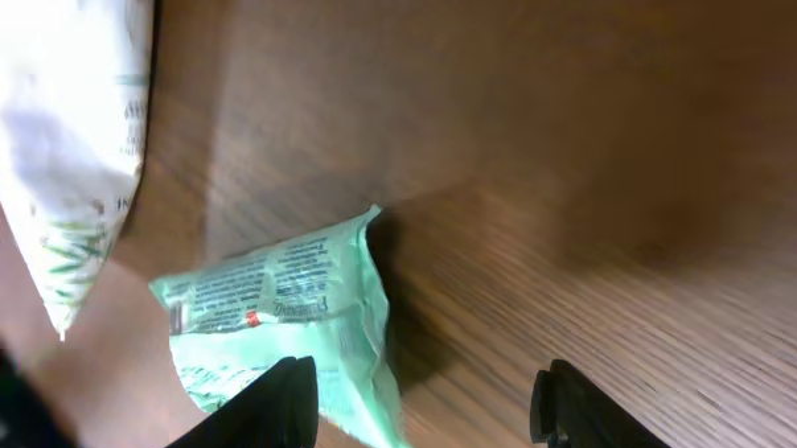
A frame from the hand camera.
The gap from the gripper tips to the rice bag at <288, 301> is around 58 mm.
